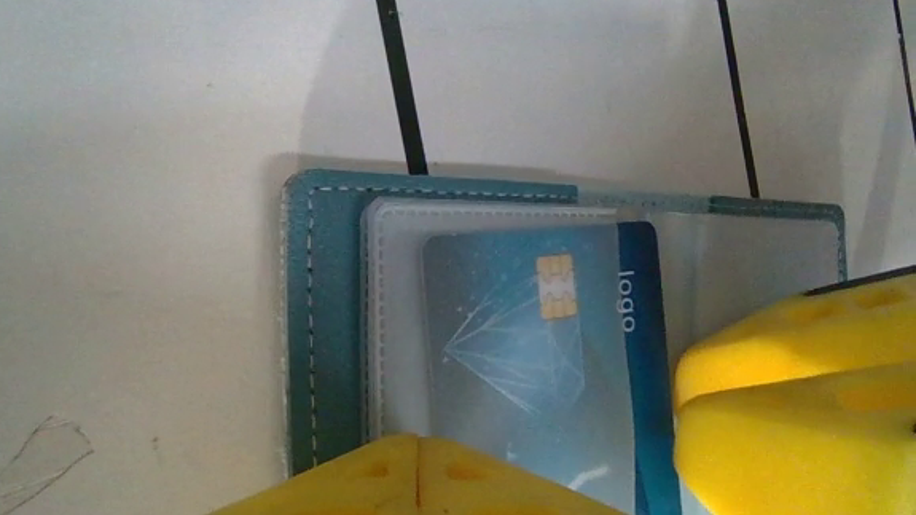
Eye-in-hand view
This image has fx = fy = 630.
Is the separation between the open card holder seen at x=324, y=335 and the tool tip below 0.06 m? (Y/N)

Y

